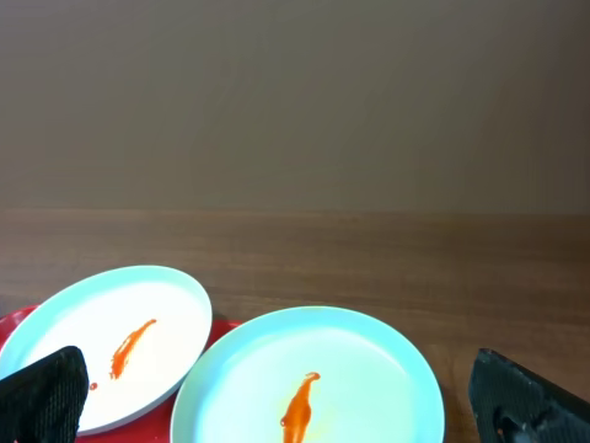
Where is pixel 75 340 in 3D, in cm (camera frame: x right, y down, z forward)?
(-20.7, 11.2, 36.5)

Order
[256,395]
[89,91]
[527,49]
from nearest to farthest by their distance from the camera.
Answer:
[256,395] < [527,49] < [89,91]

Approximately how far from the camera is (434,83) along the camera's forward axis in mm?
538

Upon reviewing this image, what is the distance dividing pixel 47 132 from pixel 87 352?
0.460 meters

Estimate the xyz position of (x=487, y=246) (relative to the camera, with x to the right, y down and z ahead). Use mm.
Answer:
(244, 32, 517)

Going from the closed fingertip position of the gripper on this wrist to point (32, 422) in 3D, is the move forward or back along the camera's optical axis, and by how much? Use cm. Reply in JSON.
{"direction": "back", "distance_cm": 2.1}

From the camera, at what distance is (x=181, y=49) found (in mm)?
561

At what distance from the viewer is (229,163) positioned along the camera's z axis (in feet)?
2.061

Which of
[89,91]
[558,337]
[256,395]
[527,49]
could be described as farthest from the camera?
[89,91]

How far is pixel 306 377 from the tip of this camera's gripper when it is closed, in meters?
0.238

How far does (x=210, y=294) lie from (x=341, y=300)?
0.474 feet

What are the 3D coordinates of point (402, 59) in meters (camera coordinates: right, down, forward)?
(0.142, -0.214, 0.531)

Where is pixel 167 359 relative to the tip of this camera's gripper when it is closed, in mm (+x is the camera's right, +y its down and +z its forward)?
(-105, 84, 241)

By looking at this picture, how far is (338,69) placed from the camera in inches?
21.50

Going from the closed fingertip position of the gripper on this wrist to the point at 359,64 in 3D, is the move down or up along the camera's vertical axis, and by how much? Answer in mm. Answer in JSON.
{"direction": "up", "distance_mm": 246}

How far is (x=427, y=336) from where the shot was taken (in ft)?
1.222

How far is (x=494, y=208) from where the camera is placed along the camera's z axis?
1.974 feet

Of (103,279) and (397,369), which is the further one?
(103,279)

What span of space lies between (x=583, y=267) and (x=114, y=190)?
2.241 ft

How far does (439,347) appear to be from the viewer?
359 mm

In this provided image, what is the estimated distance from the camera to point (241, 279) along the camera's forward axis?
47.2 cm

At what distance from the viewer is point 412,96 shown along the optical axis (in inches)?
21.63

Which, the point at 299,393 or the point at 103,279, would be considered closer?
the point at 299,393

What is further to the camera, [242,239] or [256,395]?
[242,239]

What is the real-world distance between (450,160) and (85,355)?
515mm

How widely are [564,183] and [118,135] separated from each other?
2.208ft

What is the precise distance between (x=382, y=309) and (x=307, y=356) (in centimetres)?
11.2
